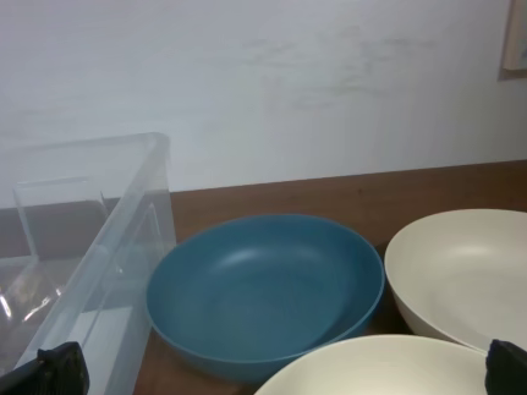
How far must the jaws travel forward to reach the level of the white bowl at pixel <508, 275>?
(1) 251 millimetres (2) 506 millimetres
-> 1
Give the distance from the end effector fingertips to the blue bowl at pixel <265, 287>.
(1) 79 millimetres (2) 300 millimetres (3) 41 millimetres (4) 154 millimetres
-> 2
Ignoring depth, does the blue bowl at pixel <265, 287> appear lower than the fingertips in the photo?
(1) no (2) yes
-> 1
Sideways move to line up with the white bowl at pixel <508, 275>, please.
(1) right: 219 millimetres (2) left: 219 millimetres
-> 1
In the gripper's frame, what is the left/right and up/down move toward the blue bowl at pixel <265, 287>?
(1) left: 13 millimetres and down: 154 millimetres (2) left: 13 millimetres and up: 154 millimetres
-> 1
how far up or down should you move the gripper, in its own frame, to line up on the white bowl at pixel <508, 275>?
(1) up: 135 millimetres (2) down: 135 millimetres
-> 2
